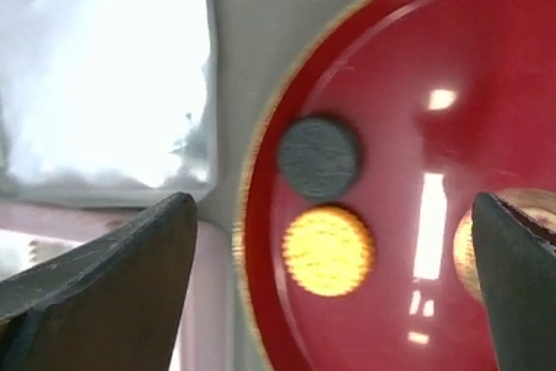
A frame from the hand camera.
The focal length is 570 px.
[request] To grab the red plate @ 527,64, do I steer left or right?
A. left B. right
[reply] B.
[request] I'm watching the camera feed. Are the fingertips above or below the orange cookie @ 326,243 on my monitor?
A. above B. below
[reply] A.
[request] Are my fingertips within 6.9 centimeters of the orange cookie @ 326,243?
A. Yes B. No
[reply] B.
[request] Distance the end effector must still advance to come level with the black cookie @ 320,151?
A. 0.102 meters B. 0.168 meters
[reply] A.
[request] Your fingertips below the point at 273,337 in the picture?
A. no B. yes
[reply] A.
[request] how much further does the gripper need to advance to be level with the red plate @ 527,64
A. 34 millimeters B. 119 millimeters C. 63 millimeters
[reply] B.
